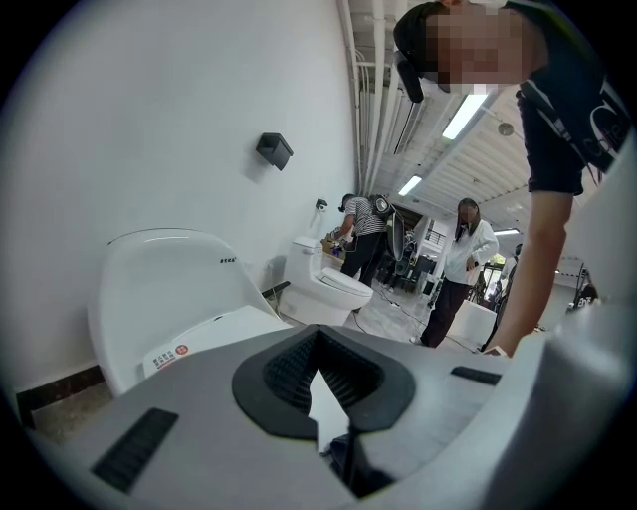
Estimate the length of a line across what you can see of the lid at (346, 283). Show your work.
Physical span ≈ 39.1 cm
Edges: (321, 272), (370, 295)
Apparent span = √((370 - 321)² + (295 - 272)²) = 54 px
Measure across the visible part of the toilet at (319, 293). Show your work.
Physical span ≈ 62.4 cm
Edges: (286, 263), (346, 318)
Apparent span = √((346 - 286)² + (318 - 263)²) = 81 px
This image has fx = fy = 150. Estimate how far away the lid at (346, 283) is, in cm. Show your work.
Distance from the camera = focal length · physical span / apparent span = 150 · 39.1 / 54 = 108.6 cm
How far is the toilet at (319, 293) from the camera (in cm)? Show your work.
Distance from the camera = focal length · physical span / apparent span = 150 · 62.4 / 81 = 115.6 cm
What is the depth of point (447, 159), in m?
1.904
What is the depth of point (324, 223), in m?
2.311
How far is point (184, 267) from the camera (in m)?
0.249
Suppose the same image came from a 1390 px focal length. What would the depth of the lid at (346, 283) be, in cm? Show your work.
Distance from the camera = focal length · physical span / apparent span = 1390 · 39.1 / 54 = 1006.5 cm
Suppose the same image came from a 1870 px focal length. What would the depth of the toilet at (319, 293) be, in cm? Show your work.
Distance from the camera = focal length · physical span / apparent span = 1870 · 62.4 / 81 = 1440.6 cm
